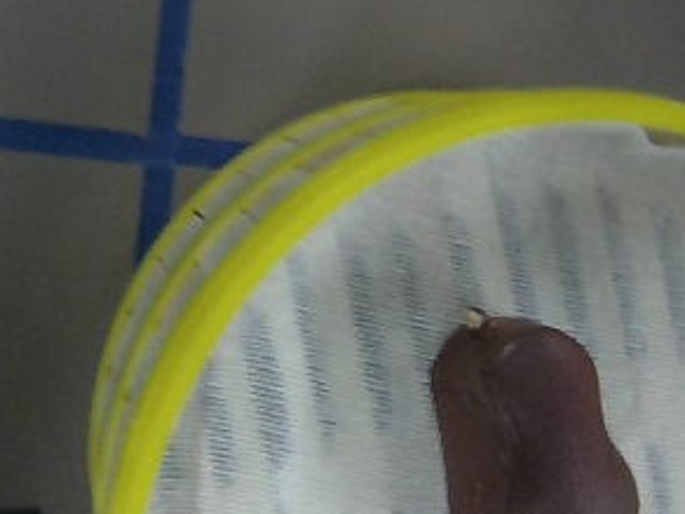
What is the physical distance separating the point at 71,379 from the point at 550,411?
16.6 centimetres

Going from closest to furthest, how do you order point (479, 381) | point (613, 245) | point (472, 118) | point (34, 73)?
point (472, 118)
point (479, 381)
point (613, 245)
point (34, 73)

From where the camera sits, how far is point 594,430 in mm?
261

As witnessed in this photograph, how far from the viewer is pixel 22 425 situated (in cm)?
35.2

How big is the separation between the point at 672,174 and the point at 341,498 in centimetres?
12.1

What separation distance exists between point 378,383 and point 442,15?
13.8cm

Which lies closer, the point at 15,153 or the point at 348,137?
the point at 348,137

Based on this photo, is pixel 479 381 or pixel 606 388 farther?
pixel 606 388

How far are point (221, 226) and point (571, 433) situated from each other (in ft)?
0.318

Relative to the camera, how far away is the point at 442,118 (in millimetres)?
242

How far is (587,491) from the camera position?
25.7cm

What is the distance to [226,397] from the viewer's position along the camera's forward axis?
274mm

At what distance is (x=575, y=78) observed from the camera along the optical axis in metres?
0.374

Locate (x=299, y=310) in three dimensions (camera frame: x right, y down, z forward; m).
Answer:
(-0.011, 0.013, 0.275)

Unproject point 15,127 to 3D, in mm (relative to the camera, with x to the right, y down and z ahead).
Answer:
(-103, -41, 337)

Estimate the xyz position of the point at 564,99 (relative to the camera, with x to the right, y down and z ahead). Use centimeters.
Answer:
(5.0, -3.6, 24.7)

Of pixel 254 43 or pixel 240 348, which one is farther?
pixel 254 43

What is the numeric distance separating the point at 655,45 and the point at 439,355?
16.0cm

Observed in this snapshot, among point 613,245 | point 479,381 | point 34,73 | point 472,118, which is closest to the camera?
point 472,118

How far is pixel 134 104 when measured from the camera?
34.4cm

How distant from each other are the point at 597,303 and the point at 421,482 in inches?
2.61

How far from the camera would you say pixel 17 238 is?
1.123 feet

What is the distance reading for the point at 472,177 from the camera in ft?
0.911
